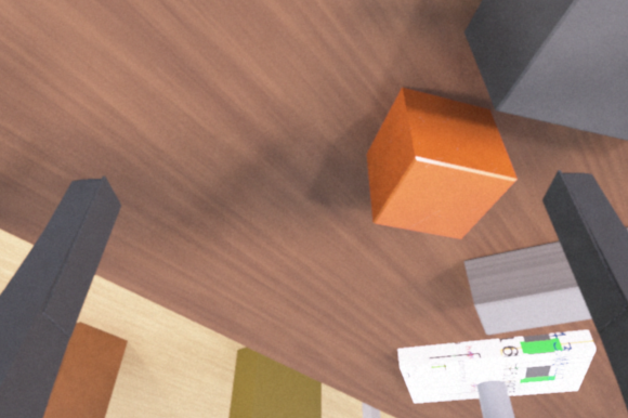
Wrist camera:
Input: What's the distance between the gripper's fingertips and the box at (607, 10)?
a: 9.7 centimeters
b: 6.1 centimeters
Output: a
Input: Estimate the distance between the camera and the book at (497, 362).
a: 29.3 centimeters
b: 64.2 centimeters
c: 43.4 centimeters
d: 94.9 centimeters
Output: c
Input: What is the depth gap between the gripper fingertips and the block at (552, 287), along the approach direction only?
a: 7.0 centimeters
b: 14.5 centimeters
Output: a
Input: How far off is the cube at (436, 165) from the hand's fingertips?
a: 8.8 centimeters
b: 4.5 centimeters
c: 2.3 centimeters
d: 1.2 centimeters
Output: a
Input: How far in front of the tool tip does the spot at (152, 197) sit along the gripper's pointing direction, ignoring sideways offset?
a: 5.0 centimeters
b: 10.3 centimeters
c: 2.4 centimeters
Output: b
